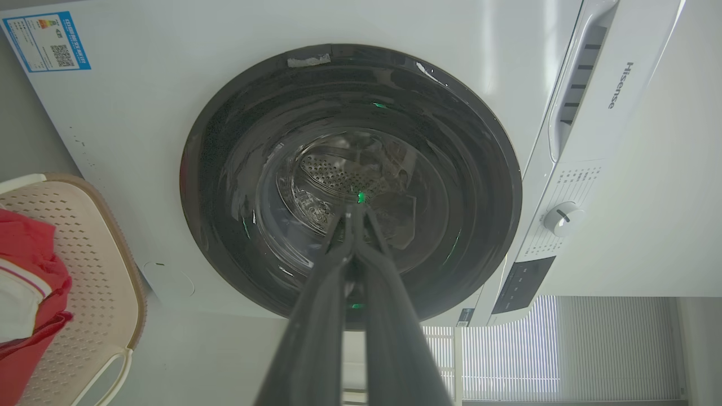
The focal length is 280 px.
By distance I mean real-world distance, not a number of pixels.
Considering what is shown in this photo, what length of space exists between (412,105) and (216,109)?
0.243 meters

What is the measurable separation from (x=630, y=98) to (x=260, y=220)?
57.6cm

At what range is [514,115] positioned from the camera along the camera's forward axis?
37.6cm

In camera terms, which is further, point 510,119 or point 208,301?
point 208,301

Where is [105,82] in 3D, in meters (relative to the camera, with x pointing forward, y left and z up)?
(0.363, 0.351, 0.156)

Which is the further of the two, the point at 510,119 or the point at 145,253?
the point at 145,253

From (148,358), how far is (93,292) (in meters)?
0.291

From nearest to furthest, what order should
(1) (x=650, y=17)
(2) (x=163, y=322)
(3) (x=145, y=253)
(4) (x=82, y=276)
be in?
(1) (x=650, y=17) → (4) (x=82, y=276) → (3) (x=145, y=253) → (2) (x=163, y=322)

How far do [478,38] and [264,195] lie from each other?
0.357 meters

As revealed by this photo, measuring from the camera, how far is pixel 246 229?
449mm

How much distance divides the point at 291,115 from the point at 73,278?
0.445m

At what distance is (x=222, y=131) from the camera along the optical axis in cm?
35.1

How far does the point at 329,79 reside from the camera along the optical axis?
0.312 metres

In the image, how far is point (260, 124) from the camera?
1.148ft

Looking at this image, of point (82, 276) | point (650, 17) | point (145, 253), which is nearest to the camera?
point (650, 17)

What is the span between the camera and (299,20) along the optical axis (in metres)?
0.308

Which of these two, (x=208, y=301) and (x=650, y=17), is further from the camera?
(x=208, y=301)

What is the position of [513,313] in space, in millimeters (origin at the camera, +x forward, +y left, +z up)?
(623, -349, -269)

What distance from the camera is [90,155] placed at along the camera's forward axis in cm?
42.8

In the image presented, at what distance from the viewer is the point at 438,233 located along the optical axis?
44.6 centimetres

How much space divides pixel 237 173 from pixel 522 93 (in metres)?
0.406

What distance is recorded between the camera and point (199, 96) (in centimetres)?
36.2

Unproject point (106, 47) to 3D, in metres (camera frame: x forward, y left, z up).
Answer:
(0.340, 0.331, 0.193)
